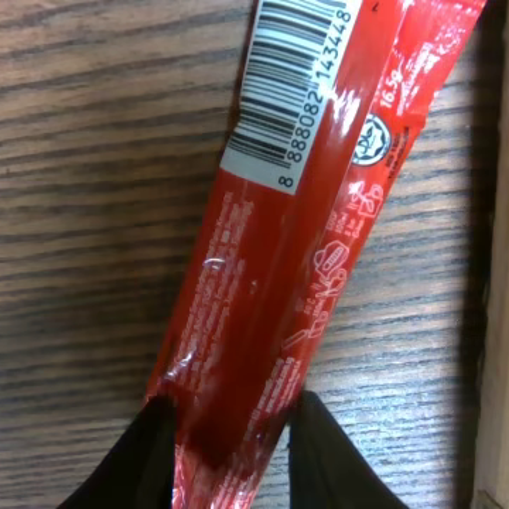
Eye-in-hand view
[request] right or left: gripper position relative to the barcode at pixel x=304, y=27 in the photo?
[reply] left
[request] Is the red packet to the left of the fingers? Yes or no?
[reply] no
